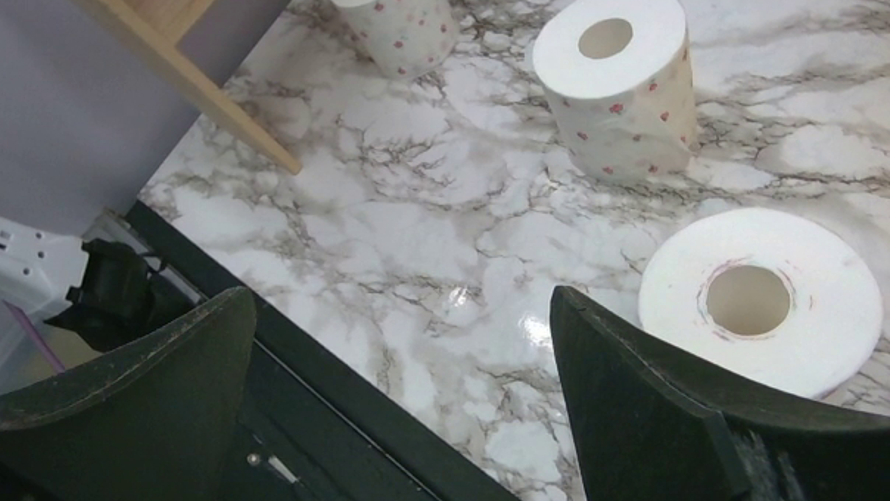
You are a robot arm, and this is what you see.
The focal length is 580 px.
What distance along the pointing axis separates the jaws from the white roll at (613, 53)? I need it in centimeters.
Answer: 29.5 cm
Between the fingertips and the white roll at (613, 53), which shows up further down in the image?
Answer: the fingertips
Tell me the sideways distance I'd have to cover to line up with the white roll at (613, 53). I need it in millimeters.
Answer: right by 152 mm
